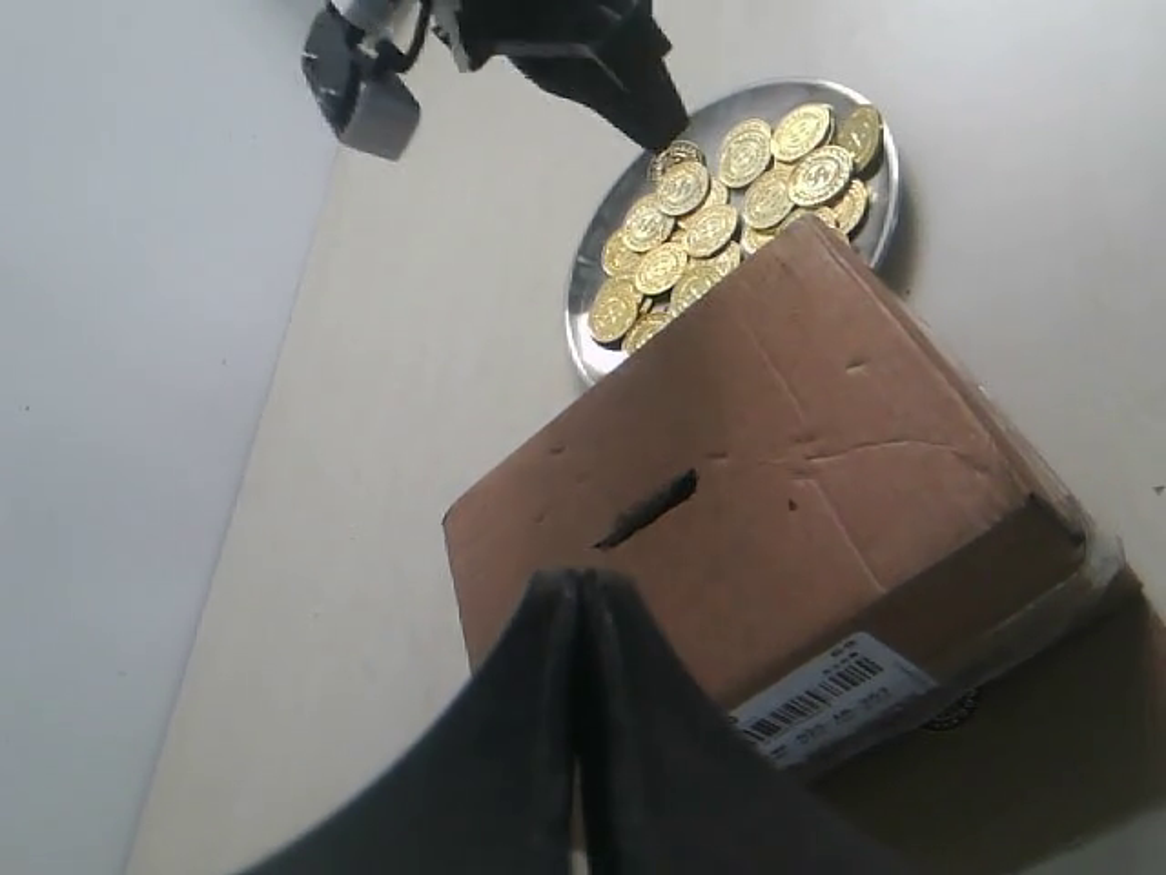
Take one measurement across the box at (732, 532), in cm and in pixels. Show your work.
True span ≈ 15.4 cm
Opposite edges: (606, 378), (894, 731)
Apparent span = √((894 − 606)² + (731 − 378)²) = 456 px
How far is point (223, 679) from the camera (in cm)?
62.2
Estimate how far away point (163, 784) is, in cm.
61.9
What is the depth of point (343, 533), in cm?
60.0
